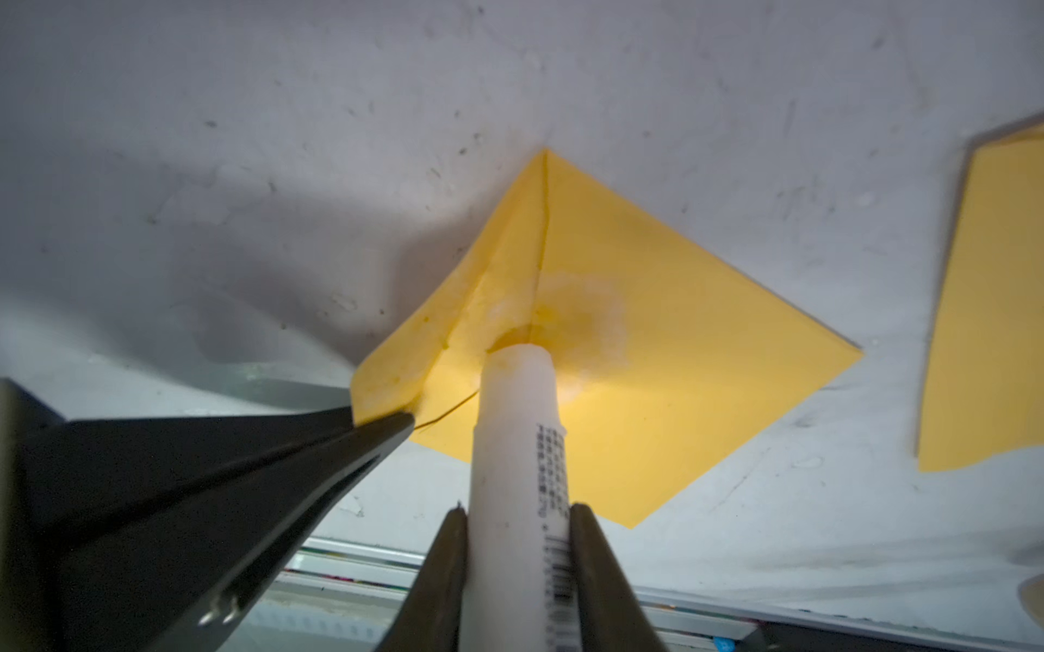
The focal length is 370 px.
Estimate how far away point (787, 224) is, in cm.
9.0
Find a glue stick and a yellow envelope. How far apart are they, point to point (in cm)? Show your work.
Glue stick: at (520, 591), depth: about 6.8 cm
Yellow envelope: at (687, 358), depth: about 11.4 cm
Gap across the image: about 6.3 cm
Depth gap = 11.4 - 6.8 = 4.6 cm
Distance = sqrt(gap across the image^2 + depth gap^2) = sqrt(6.3^2 + 4.6^2) = 7.8 cm
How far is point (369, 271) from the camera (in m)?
0.10
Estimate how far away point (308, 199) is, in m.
0.09
